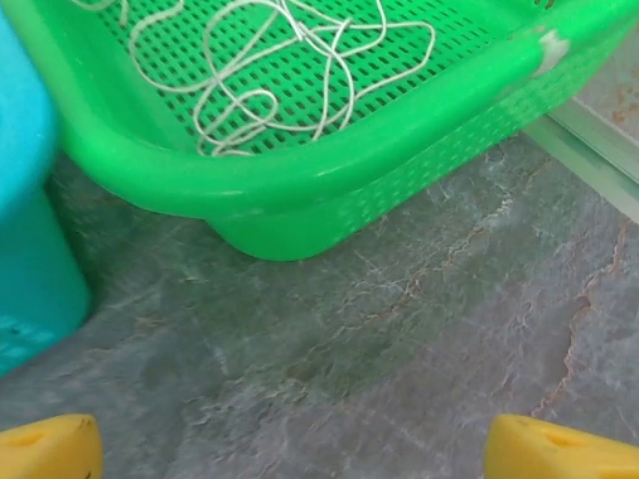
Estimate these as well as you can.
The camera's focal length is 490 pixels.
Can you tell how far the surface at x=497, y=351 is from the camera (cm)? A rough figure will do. Roughly 18 cm from the viewpoint.
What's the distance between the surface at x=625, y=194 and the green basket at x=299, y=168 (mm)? The distance is about 171 mm.
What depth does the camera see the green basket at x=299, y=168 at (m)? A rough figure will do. I'd say 0.11 m.
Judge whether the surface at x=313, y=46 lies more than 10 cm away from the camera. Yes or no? Yes
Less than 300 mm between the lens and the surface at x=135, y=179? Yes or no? Yes
